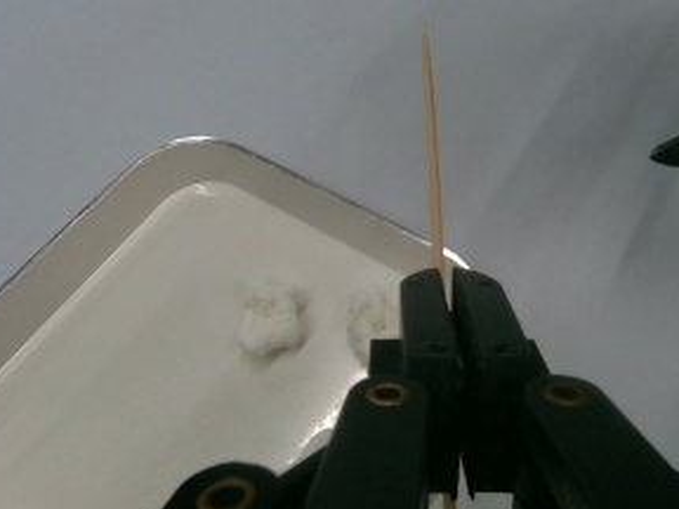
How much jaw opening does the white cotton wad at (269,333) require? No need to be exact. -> Approximately 2 cm
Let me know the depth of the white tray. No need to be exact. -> Approximately 17 cm
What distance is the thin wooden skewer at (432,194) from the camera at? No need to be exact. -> Approximately 20 cm
